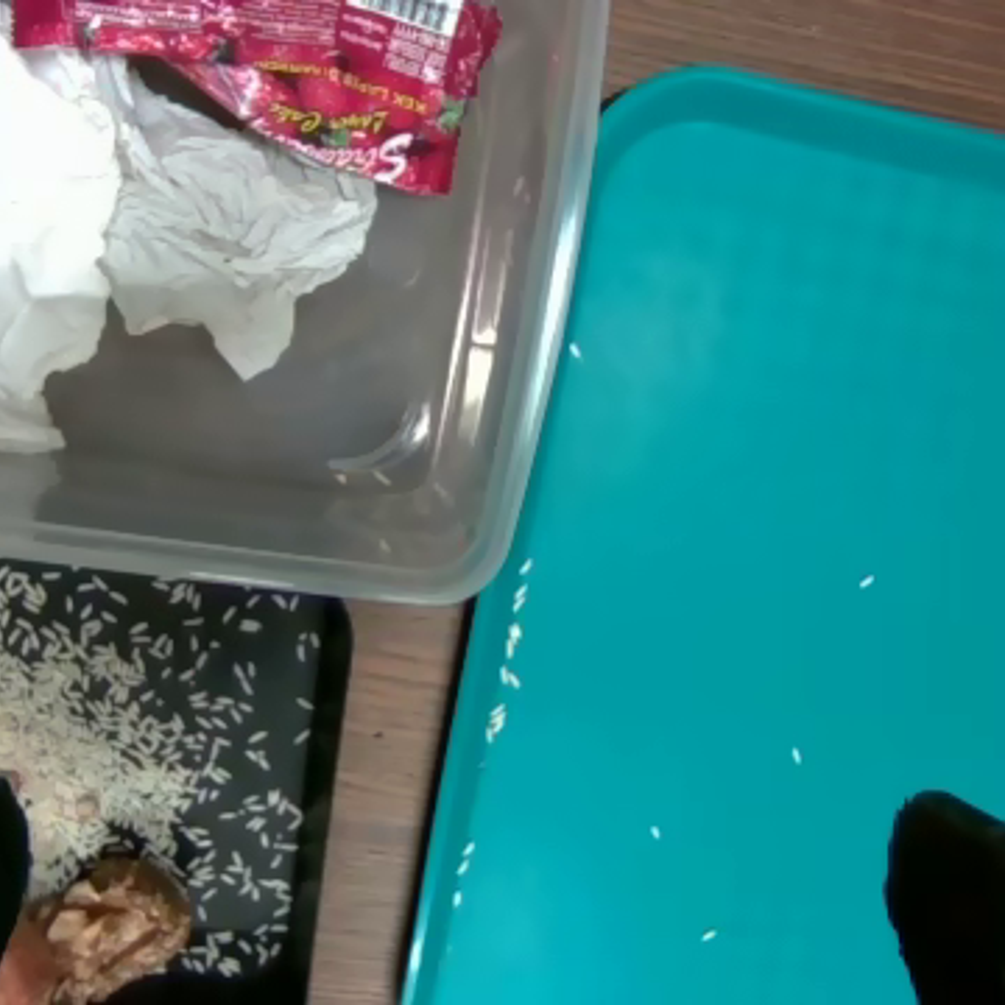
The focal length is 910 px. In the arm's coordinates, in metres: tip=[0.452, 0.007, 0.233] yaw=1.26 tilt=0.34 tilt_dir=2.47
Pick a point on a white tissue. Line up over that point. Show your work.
White tissue: pixel (244, 221)
Spot straight below the gripper: (390, 563)
Error right in the picture ≈ -0.043 m
Error up in the picture ≈ 0.093 m
Picture right, in the arm's axes = (cos(yaw), sin(yaw)) = (cos(1.26), sin(1.26)) = (0.306, 0.952)
Picture up, in the arm's axes = (-sin(yaw), cos(yaw)) = (-0.952, 0.306)
Move = error right * picture right + error up * picture up = -0.043 * (0.306, 0.952) + 0.093 * (-0.952, 0.306) = (-0.102, -0.012) m
Goal = tip + move = (0.452, 0.007) + (-0.102, -0.012) = (0.350, -0.005) m
Length of the move = sqrt((-0.102)^2 + (-0.012)^2) = 0.103 m
Lined up to begin with (within 0.02 m)? 0.103 >= 0.02, so no
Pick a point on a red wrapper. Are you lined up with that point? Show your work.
Red wrapper: pixel (341, 73)
Spot straight below the gripper: (390, 563)
Error right in the picture ≈ -0.012 m
Error up in the picture ≈ 0.139 m
Picture right, in the arm's axes = (cos(yaw), sin(yaw)) = (cos(1.26), sin(1.26)) = (0.306, 0.952)
Picture up, in the arm's axes = (-sin(yaw), cos(yaw)) = (-0.952, 0.306)
Move = error right * picture right + error up * picture up = -0.012 * (0.306, 0.952) + 0.139 * (-0.952, 0.306) = (-0.136, 0.031) m
Goal = tip + move = (0.452, 0.007) + (-0.136, 0.031) = (0.316, 0.038) m
Length of the move = sqrt((-0.136)^2 + 0.031^2) = 0.139 m
Lined up (within 0.02 m)? 0.139 >= 0.02, so no
